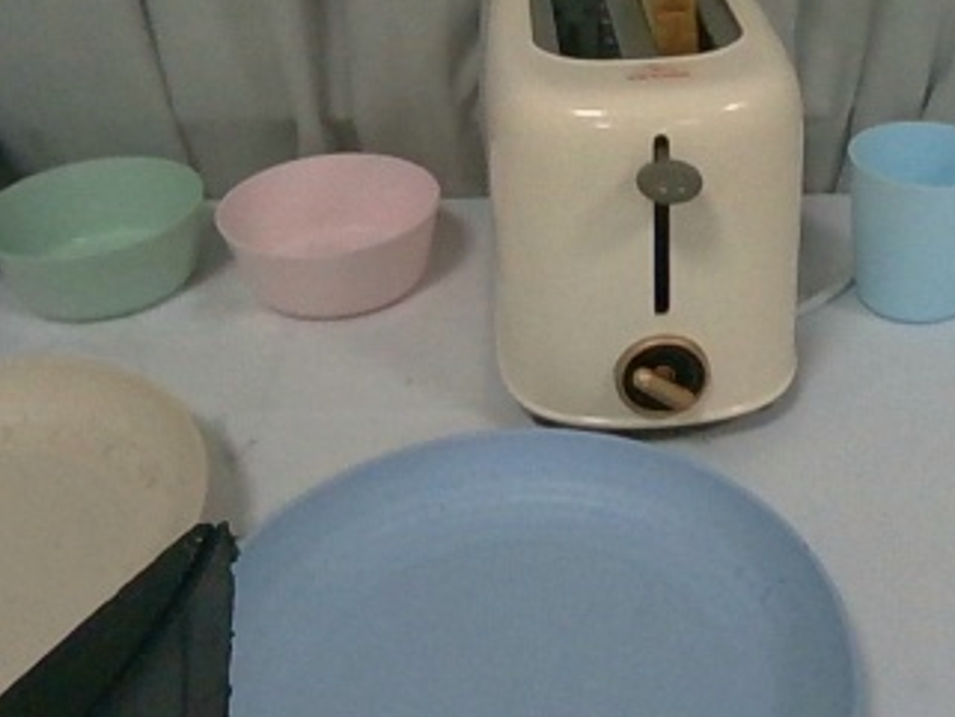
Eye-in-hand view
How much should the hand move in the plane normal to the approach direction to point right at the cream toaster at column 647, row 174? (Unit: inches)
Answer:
right 0.7 in; down 4.8 in
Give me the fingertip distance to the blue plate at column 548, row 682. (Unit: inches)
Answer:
approx. 12.8 in
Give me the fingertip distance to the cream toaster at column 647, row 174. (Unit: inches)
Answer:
approx. 13.6 in
